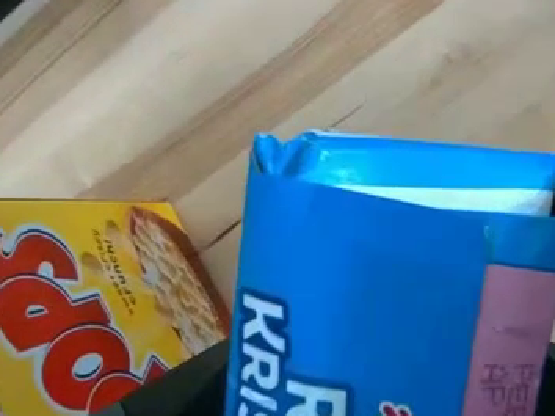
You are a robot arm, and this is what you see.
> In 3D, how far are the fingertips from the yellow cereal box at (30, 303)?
3.0 inches.
